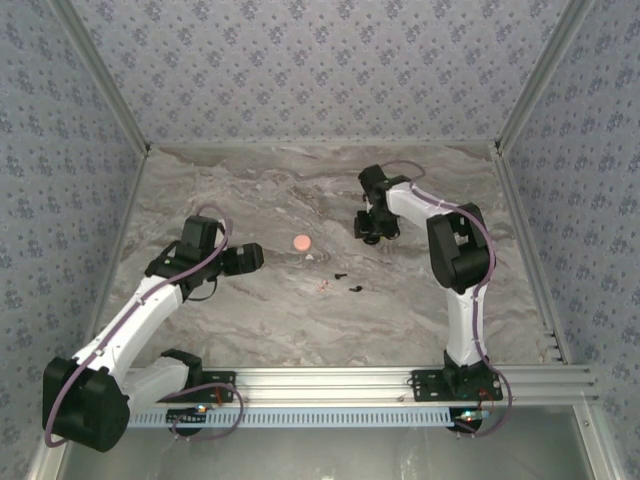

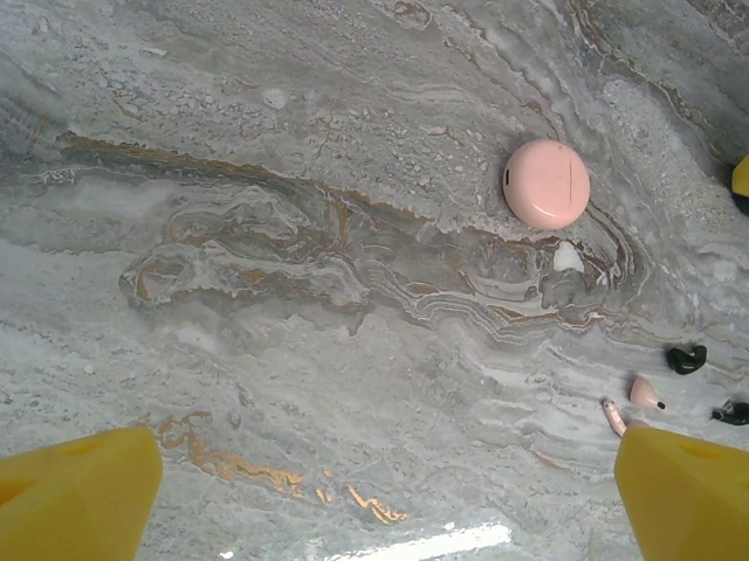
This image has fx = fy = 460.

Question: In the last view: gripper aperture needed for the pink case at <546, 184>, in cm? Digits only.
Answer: 4.9

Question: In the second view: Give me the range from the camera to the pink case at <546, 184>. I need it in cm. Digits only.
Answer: 23.9

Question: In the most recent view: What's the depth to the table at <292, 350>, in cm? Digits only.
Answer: 20.4

